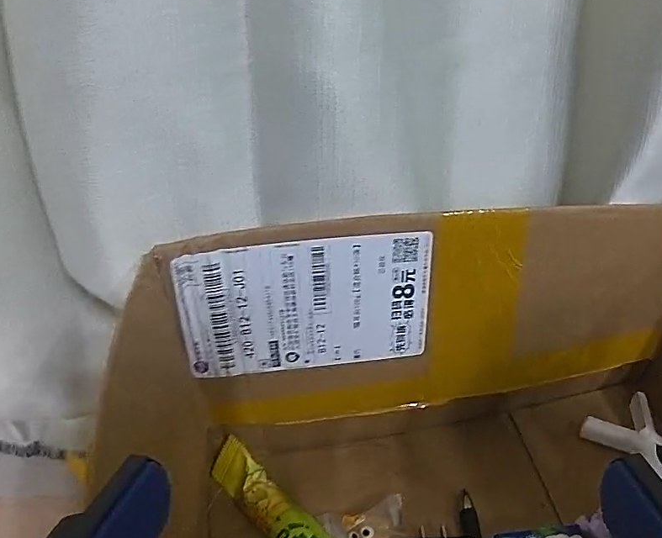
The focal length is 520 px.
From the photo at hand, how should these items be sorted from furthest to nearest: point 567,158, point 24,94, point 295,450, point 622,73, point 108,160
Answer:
point 295,450
point 567,158
point 622,73
point 108,160
point 24,94

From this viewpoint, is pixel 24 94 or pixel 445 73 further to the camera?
pixel 445 73

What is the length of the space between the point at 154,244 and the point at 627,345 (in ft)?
0.988

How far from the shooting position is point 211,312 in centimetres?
24.8

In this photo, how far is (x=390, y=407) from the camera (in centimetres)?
30.2

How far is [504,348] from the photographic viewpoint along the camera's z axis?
0.953 feet

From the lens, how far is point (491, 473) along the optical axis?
0.294 metres

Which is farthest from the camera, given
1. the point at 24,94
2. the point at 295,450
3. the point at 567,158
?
the point at 295,450

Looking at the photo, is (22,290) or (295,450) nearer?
(22,290)

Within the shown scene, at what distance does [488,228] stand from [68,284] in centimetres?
21.1

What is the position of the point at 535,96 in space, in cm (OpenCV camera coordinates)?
(10.3, -9.1, 24.2)

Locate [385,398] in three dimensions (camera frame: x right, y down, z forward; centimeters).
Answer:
(3.2, 7.6, 29.7)

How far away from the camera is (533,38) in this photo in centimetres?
22.3

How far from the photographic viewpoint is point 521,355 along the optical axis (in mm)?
296

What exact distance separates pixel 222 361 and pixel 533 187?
196mm

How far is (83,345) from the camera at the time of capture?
262 millimetres

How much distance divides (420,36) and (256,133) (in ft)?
0.268

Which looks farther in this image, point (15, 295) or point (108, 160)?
point (15, 295)

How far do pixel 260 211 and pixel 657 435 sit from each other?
0.291 meters

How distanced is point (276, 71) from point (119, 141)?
6.6 cm

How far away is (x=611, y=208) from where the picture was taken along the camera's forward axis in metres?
0.253

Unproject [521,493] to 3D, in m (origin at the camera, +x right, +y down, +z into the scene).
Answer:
(0.115, 0.138, 0.281)

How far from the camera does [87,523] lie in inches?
3.15
